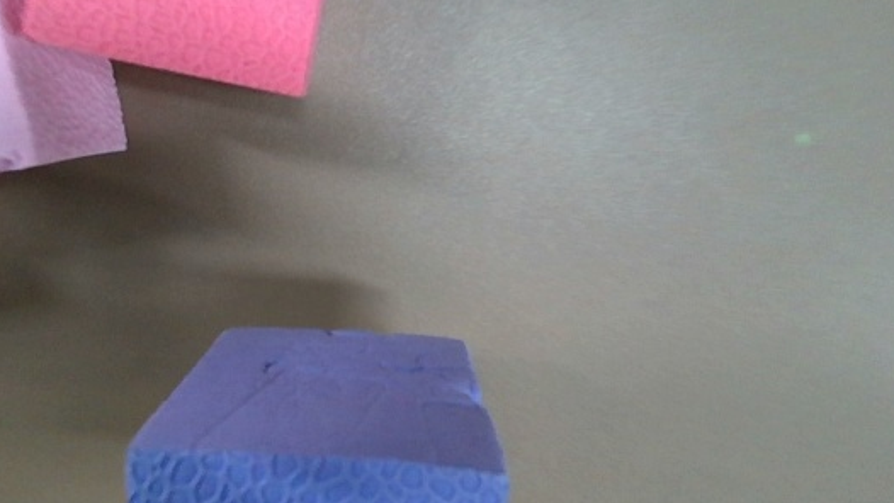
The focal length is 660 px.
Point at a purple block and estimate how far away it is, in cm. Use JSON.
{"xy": [318, 473], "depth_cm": 10.4}
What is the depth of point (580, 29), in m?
0.195
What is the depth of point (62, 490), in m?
0.216
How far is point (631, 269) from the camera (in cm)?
21.1
